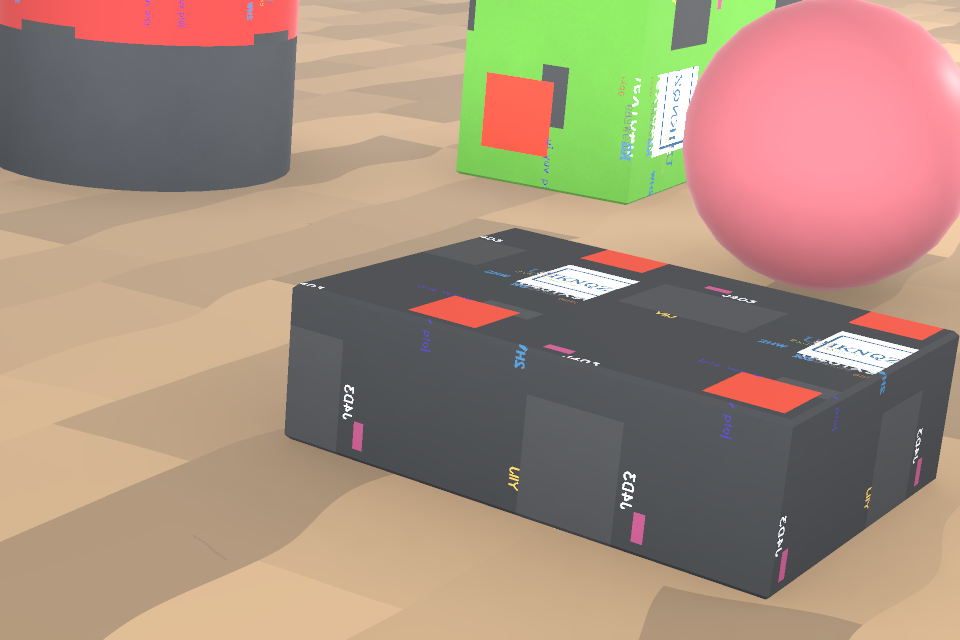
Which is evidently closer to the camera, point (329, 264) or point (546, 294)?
point (546, 294)

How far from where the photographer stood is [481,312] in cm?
29.0

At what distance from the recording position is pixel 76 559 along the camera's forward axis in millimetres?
251

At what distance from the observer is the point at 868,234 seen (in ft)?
1.33

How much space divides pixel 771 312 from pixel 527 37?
0.23m

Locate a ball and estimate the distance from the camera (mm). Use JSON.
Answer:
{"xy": [826, 144], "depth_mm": 397}

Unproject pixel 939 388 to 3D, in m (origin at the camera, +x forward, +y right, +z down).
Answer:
(0.301, 0.079, 0.012)

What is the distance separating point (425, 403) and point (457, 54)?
53.2 centimetres

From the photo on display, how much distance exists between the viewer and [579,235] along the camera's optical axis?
47.3cm

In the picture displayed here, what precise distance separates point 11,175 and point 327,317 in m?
0.22

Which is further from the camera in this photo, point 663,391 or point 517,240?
point 517,240

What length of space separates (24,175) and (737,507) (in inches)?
11.41

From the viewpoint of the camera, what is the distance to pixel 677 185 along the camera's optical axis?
550 millimetres

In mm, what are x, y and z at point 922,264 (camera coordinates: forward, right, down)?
(474, 119, -15)

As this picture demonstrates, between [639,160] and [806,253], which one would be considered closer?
[806,253]

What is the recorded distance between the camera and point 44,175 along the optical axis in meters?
0.48

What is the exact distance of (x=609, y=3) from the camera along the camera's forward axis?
0.50 m

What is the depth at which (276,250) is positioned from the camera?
43.0 centimetres
